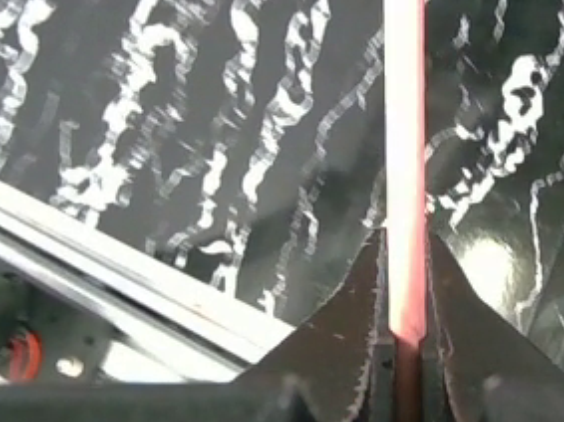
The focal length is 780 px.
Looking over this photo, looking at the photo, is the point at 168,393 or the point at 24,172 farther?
the point at 24,172

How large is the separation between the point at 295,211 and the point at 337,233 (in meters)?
0.035

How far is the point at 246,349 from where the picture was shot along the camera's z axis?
51.2 centimetres

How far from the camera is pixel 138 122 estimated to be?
60.0cm

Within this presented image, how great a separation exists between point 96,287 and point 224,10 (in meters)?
0.218

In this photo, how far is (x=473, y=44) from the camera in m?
0.461

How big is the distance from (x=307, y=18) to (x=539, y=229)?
0.221 metres

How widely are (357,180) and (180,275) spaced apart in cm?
14.4

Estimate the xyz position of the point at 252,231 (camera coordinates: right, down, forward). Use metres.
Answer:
(-0.018, 0.013, 0.526)

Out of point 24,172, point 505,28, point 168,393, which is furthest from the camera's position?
point 24,172

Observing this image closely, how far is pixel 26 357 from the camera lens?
60.0 centimetres

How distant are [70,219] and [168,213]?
0.302 ft

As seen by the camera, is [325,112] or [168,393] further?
[325,112]

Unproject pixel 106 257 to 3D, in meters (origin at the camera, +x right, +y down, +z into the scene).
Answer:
(-0.122, 0.032, 0.591)

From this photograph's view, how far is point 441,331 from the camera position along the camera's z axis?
0.093 meters

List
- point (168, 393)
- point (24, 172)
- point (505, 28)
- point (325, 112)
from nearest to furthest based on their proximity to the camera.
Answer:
point (168, 393) → point (505, 28) → point (325, 112) → point (24, 172)

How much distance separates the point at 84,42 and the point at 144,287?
214 mm

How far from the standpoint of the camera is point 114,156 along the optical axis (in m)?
0.606

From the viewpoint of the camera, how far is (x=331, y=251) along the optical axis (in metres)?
0.490

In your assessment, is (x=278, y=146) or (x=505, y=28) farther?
(x=278, y=146)

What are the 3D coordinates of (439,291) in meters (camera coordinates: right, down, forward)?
(0.022, 0.011, 0.106)

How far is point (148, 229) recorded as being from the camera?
0.575m

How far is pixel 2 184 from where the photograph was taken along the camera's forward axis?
66.7 cm
